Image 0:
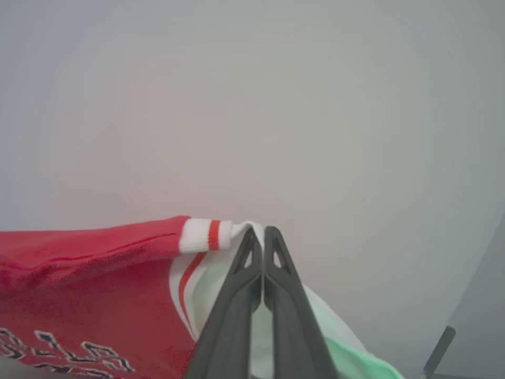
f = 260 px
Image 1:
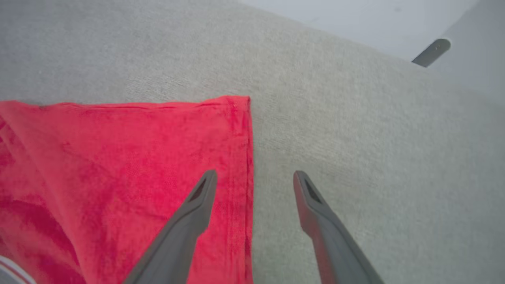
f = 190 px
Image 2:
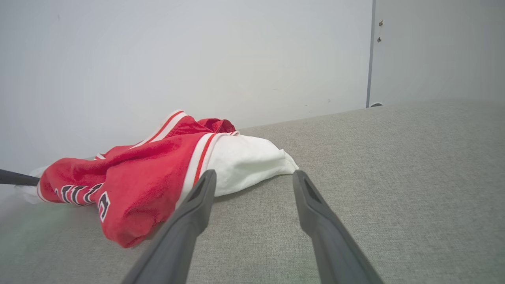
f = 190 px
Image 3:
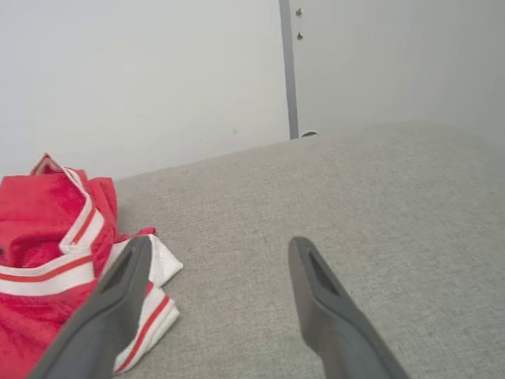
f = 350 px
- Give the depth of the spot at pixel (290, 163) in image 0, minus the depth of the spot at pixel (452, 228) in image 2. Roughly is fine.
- 0.13 m.
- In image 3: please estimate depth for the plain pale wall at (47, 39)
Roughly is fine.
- 0.49 m.
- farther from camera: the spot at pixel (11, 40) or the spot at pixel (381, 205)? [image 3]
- The spot at pixel (11, 40).
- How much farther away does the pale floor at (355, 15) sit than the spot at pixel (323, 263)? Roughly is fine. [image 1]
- 0.30 m.
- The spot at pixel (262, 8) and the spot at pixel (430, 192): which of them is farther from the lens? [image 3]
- The spot at pixel (262, 8).
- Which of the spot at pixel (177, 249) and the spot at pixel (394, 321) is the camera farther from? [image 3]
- The spot at pixel (177, 249).
